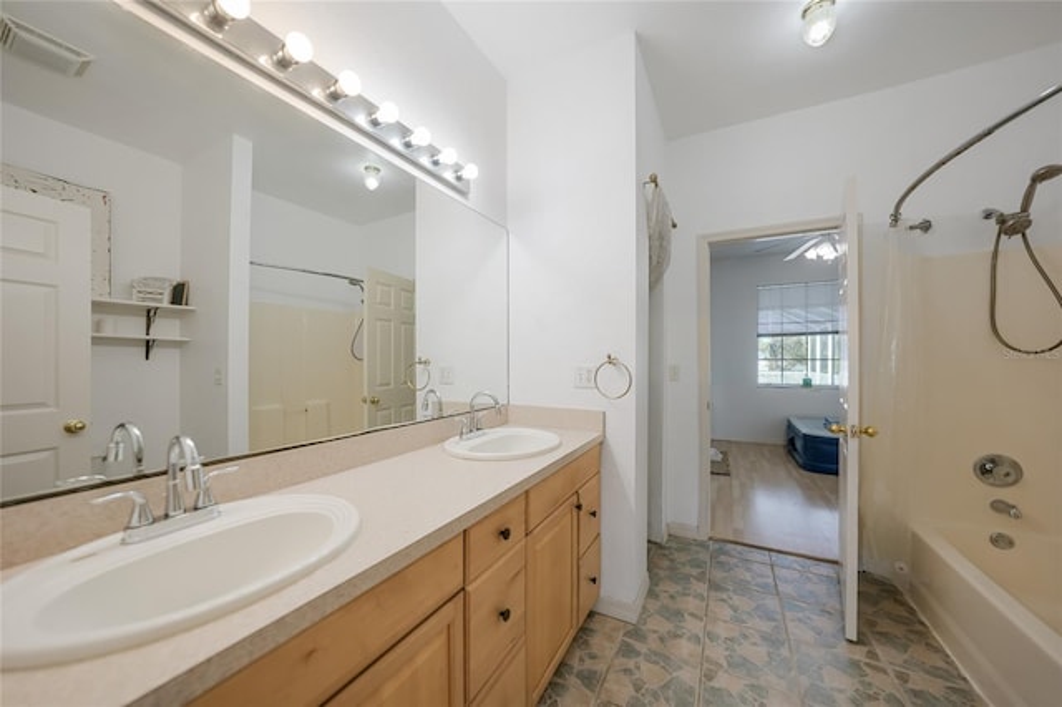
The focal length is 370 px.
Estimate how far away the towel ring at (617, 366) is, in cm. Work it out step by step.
Endpoints: (611, 353), (611, 400)
Real size: about 22.1 cm
Apparent size = 400 - 353 = 47 px
Depth = focal length * real size / apparent size = 370 * 22.1 / 47 = 174.0 cm
